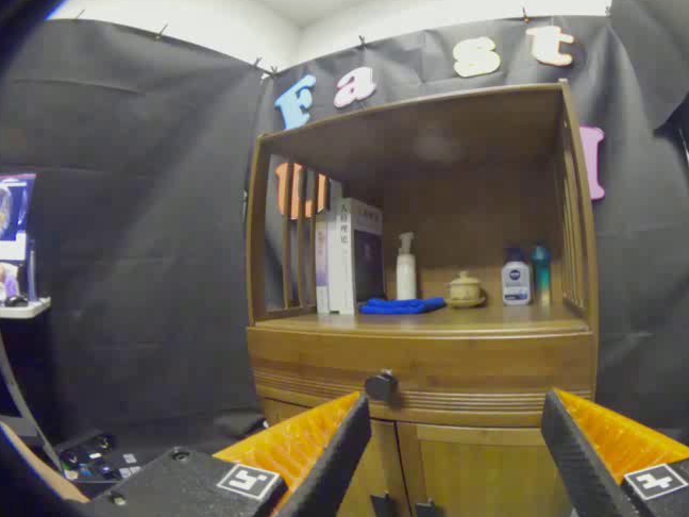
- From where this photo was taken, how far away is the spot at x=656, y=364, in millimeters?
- Depth: 632 mm.
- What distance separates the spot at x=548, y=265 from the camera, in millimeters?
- 638 mm.
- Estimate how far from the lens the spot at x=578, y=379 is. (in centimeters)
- It's 31.9 cm away.
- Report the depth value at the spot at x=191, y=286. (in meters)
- 1.384 m.
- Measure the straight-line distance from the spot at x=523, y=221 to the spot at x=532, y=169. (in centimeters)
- ~14.9 cm
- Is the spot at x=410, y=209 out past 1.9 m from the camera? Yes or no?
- No.
